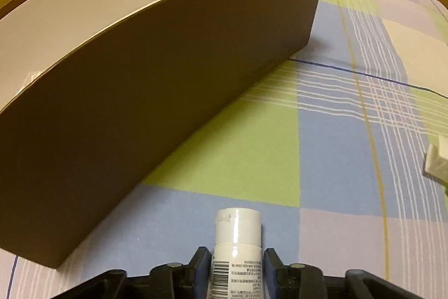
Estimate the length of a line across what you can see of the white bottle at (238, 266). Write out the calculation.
True span ≈ 2.6 cm
Edges: (211, 266), (261, 267)
Span in pixels = sqrt((261 - 211)^2 + (267 - 266)^2) = 50 px
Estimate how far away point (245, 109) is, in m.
0.226
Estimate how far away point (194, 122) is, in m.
0.201
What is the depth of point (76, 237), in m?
0.160
